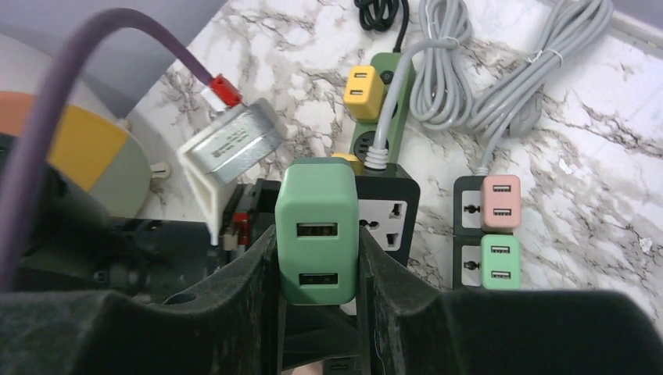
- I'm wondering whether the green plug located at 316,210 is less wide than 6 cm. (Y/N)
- Y
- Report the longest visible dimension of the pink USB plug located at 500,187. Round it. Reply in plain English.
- Probably 4 cm.
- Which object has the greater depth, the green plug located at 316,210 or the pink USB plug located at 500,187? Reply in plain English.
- The pink USB plug.
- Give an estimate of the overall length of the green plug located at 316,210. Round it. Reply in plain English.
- Somewhere around 5 cm.
